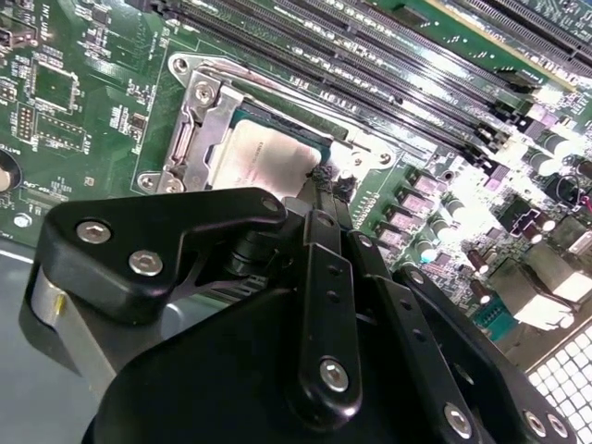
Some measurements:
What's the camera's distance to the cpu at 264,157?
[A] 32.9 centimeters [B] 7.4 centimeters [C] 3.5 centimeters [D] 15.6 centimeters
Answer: D
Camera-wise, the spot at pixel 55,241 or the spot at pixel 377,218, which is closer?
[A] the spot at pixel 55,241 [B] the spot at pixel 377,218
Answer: A
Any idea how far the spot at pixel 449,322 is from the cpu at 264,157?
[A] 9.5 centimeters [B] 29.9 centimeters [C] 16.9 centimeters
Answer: A
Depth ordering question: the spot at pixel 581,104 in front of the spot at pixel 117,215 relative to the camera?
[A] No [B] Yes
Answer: A
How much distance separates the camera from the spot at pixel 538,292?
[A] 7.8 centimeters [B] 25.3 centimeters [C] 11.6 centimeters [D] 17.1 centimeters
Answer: D
